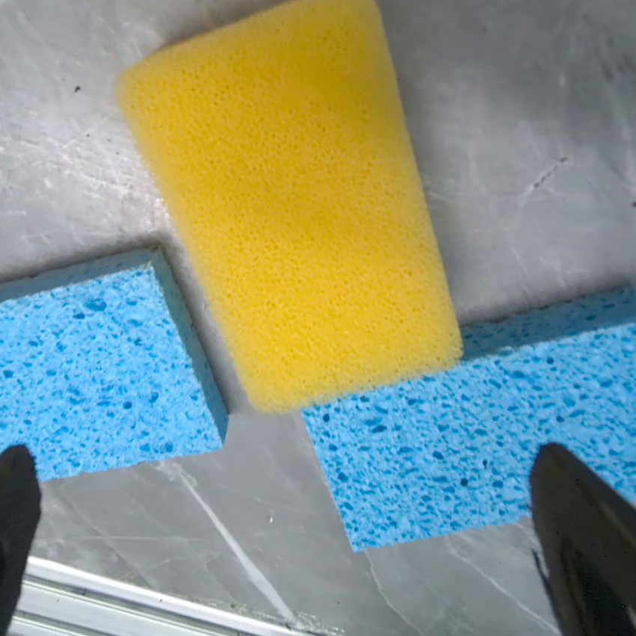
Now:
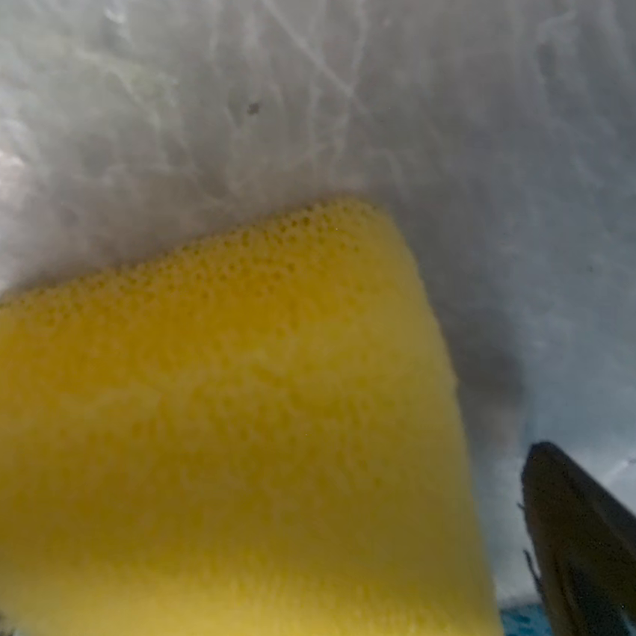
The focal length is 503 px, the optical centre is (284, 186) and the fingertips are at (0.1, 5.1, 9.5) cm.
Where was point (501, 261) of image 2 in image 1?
[432, 25]
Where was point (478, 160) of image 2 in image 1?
out of view
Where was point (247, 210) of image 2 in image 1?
out of view
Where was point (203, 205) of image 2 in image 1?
out of view
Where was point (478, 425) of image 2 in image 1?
[431, 147]
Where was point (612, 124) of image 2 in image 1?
out of view
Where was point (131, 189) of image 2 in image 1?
out of view
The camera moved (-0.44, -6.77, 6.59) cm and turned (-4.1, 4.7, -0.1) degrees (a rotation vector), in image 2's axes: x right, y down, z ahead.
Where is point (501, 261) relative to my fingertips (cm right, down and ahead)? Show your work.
Match in image 1: (432, 25)
Lens distortion: small, but non-square pixels can throw off triangulation
Estimated depth ~ 8.5 cm
Right of the camera = (x - centre x) * depth / focal length = (501 - 284) * 8.5 / 503 = 3.7 cm
Down from the camera = (y - centre y) * depth / focal length = (261 - 186) * 8.5 / 503 = 1.3 cm
Offset = (right, down, depth) - fingertips = (3.7, 1.3, 8.5) - (0.1, 5.1, 9.5) = (3.6, -3.8, -1.0) cm
Between the fingers? no
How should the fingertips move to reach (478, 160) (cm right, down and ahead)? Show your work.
Match in image 1: out of view, so can't triangulate
Estimated depth ~ 7.7 cm
Right of the camera = (x - centre x) * depth / focal length = (478 - 284) * 7.7 / 503 = 3.0 cm
Down from the camera = (y - centre y) * depth / focal length = (160 - 186) * 7.7 / 503 = -0.4 cm
Offset = (right, down, depth) - fingertips = (3.0, -0.4, 7.7) - (0.1, 5.1, 9.5) = (2.9, -5.5, -1.8) cm
Between the fingers? no
